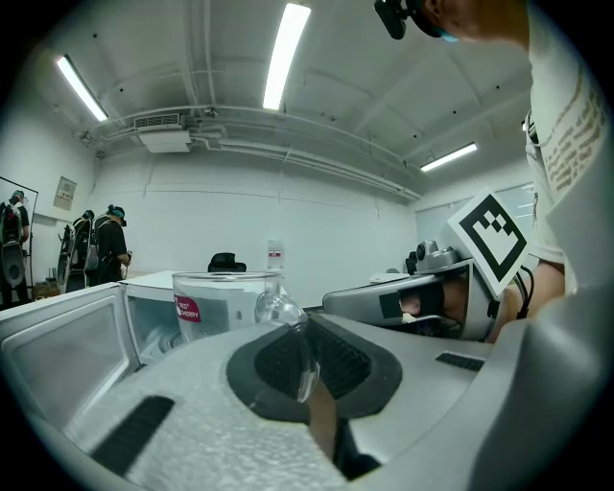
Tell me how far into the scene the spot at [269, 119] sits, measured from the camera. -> Approximately 83.2 in.
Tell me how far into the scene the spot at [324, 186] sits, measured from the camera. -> Approximately 118.8 in.
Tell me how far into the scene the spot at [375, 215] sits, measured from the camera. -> Approximately 135.4 in.
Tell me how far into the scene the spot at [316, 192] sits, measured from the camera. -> Approximately 115.6 in.
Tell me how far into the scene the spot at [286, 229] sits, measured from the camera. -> Approximately 104.6 in.
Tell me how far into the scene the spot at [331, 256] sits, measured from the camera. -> Approximately 114.6 in.
